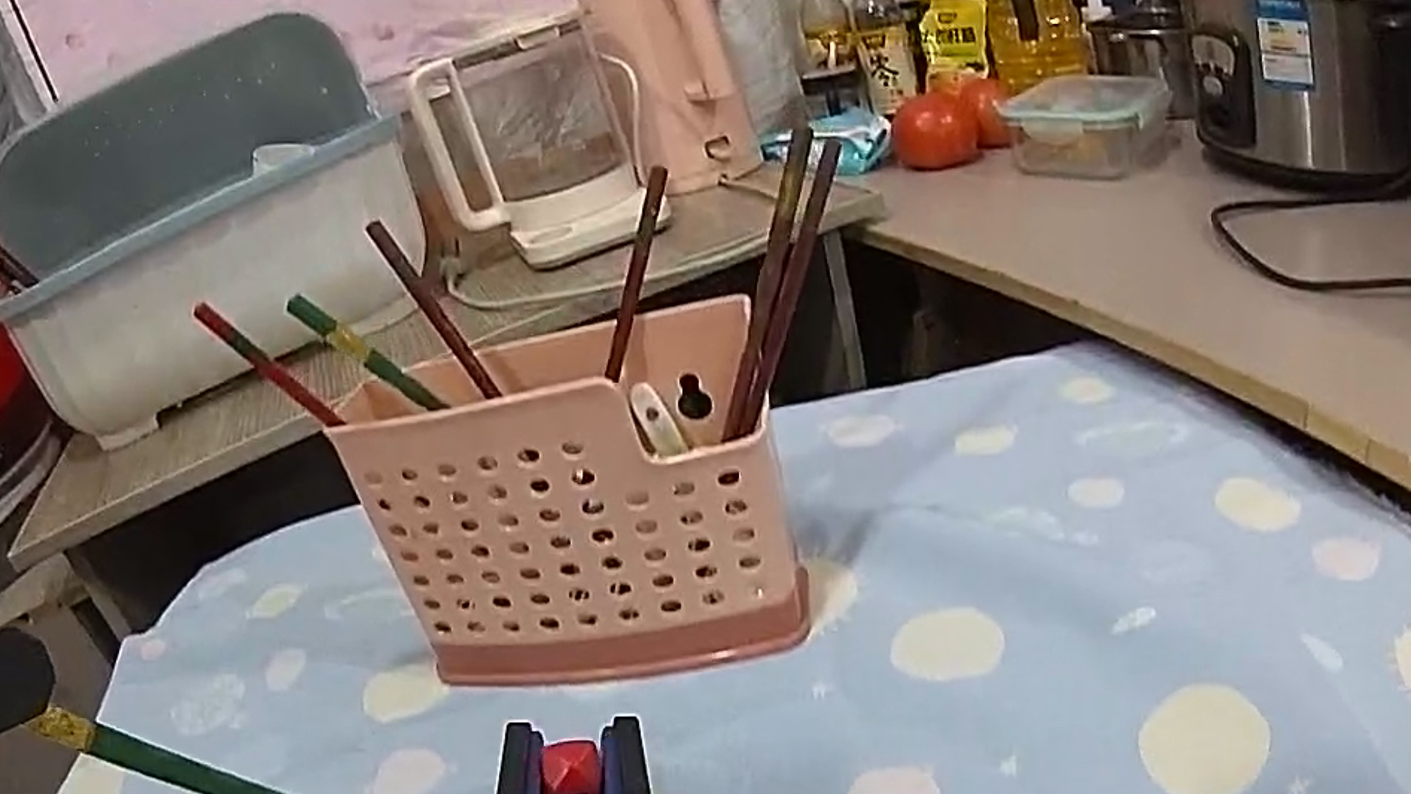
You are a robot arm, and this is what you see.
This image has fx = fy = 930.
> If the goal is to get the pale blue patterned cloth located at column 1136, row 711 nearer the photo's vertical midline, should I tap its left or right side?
right
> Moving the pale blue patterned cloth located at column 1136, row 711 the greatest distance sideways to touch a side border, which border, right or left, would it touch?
left
